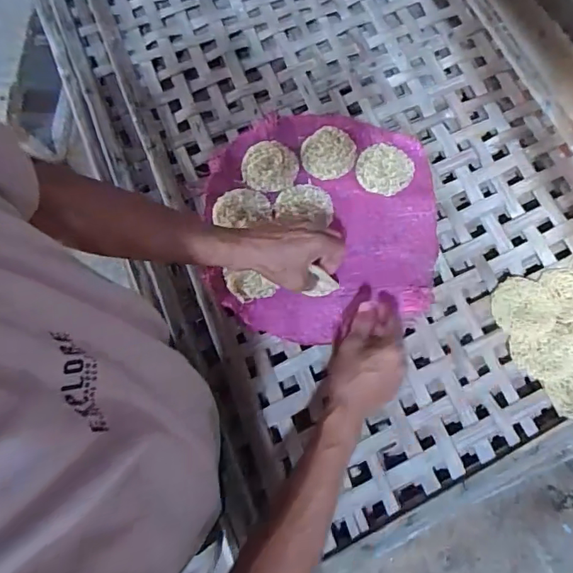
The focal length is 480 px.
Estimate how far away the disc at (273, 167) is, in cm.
69.8
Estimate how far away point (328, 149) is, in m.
0.707
